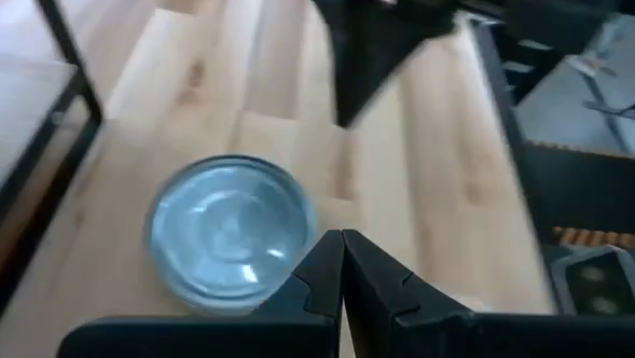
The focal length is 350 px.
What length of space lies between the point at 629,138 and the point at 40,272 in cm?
234.1

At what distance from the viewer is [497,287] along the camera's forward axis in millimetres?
223

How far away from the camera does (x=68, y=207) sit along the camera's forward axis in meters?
0.192

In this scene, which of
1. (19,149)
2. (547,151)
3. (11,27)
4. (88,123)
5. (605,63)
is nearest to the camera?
(19,149)

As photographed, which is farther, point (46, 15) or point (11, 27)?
point (11, 27)

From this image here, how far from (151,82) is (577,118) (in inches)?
82.36

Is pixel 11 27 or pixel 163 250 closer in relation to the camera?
pixel 163 250

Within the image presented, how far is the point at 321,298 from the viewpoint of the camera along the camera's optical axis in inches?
2.50

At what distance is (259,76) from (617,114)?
2.275 metres

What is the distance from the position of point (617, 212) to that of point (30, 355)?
186.5cm

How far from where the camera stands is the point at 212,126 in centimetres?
24.3

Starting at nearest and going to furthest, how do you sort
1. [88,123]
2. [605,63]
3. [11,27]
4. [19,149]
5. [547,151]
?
1. [19,149]
2. [88,123]
3. [11,27]
4. [547,151]
5. [605,63]

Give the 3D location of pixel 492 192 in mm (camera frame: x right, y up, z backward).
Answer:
(132, -10, -266)

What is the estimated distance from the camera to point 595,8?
0.379ft

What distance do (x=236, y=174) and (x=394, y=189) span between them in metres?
0.111

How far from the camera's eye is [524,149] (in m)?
0.299

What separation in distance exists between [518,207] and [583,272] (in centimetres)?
6.4

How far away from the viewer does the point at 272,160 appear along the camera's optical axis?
23.8cm

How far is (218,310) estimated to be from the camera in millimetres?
172

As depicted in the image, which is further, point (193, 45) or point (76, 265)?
point (193, 45)

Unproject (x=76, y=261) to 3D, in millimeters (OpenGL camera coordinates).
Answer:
(-127, -43, -179)

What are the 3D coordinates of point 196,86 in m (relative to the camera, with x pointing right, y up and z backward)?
(-0.090, 0.069, -0.259)

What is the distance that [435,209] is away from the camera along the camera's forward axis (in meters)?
0.245
